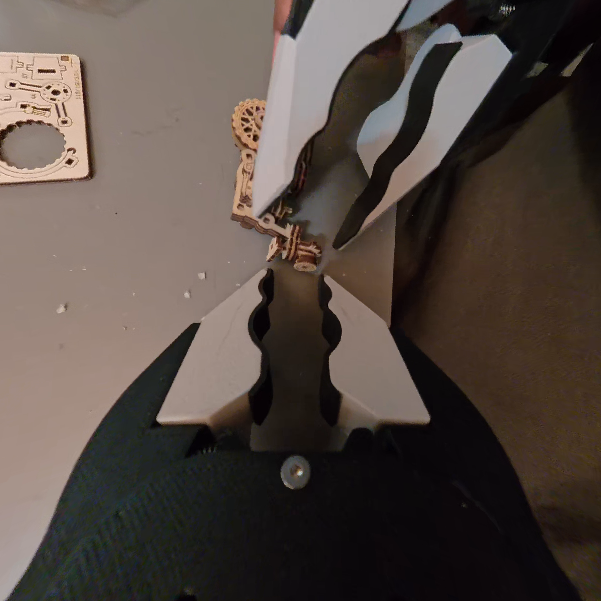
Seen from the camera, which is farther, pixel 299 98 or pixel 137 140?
pixel 137 140

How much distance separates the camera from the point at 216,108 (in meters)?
0.175

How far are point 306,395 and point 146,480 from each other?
0.321ft

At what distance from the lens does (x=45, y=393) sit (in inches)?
4.72

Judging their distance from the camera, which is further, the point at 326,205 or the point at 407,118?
the point at 326,205

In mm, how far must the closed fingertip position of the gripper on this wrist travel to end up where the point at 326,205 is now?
58

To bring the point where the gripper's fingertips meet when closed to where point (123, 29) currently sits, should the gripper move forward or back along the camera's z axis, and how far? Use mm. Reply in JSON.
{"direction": "forward", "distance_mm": 22}

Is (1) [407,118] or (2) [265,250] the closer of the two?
(1) [407,118]

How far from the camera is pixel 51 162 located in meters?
0.145

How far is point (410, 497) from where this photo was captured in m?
0.047

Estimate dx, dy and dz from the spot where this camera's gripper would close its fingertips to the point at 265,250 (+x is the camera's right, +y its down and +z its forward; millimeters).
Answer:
(-22, -17, 5)

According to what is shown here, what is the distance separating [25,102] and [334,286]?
0.210 meters

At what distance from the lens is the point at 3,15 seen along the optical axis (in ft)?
0.526

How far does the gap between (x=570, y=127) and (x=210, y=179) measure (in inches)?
8.46

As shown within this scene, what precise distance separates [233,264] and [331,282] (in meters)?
0.064

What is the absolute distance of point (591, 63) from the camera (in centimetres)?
15.1

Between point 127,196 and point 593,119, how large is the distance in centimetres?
26.8

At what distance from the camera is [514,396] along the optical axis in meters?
0.125

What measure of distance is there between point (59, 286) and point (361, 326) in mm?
154

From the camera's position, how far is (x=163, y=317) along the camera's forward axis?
13.8 cm

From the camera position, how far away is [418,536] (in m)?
0.042

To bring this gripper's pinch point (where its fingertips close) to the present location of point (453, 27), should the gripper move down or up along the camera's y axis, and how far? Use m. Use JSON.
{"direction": "up", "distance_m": 0.094}

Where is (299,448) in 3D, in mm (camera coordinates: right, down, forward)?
(-1, 79, 135)

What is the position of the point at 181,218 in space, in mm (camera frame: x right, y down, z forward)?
(-72, -49, 152)

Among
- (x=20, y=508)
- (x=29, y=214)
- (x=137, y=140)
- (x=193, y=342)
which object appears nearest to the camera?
(x=193, y=342)

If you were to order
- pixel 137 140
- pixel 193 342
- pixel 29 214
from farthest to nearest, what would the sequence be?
pixel 137 140 → pixel 29 214 → pixel 193 342

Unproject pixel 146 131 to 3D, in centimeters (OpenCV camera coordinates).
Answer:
(-9.8, -10.7, 16.1)
